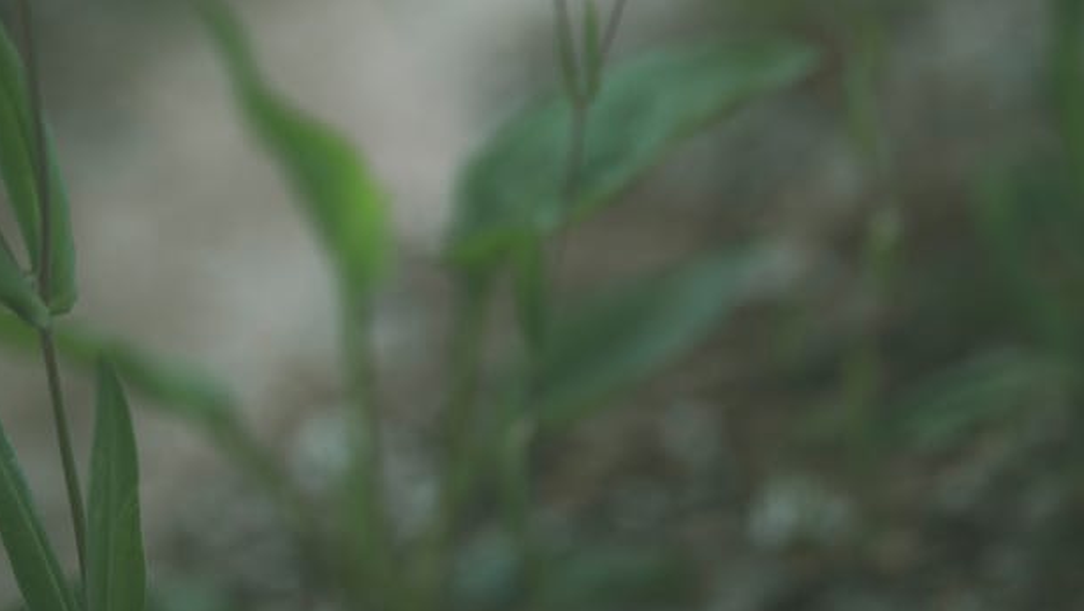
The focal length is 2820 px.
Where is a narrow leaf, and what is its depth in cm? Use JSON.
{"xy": [609, 138], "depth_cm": 41.1}
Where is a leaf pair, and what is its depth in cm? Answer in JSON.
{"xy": [102, 539], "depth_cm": 35.3}
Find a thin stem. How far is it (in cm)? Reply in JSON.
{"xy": [48, 337], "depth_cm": 34.8}
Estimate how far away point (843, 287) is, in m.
0.530
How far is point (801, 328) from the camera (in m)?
0.512
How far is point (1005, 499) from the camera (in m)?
0.457
